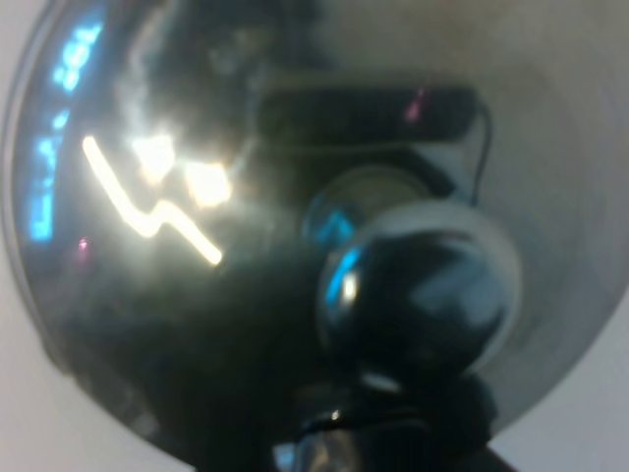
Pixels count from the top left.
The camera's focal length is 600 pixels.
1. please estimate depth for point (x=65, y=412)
0.192 meters.
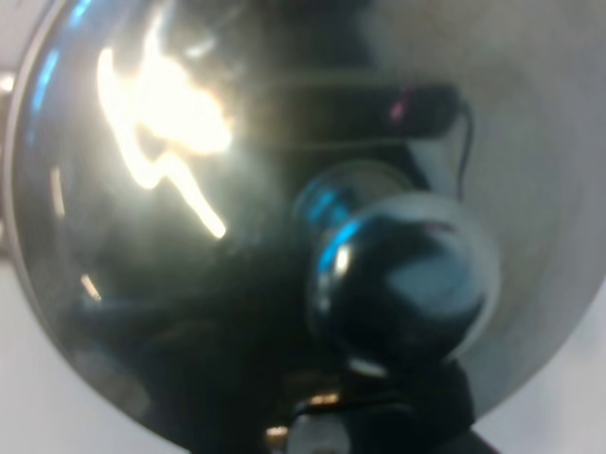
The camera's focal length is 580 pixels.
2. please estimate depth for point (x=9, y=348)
0.305 meters.
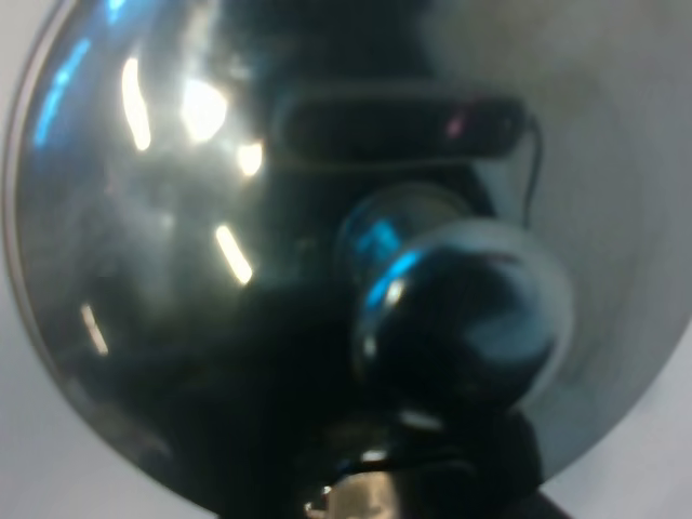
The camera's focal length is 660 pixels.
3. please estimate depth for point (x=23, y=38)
0.222 meters.
